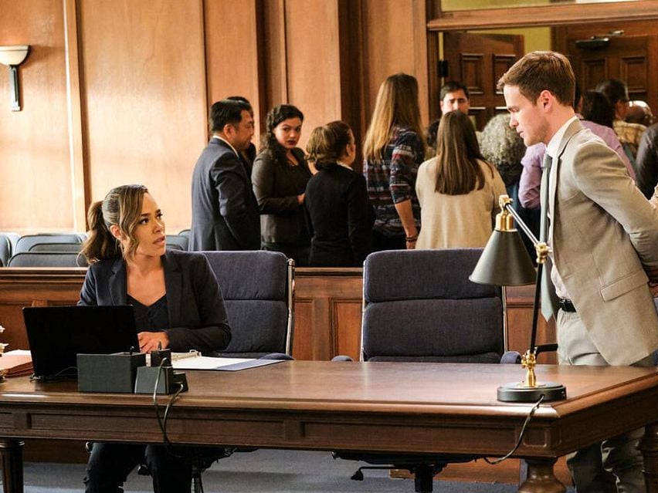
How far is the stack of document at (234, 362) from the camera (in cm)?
533.3
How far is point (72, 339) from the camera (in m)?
4.975
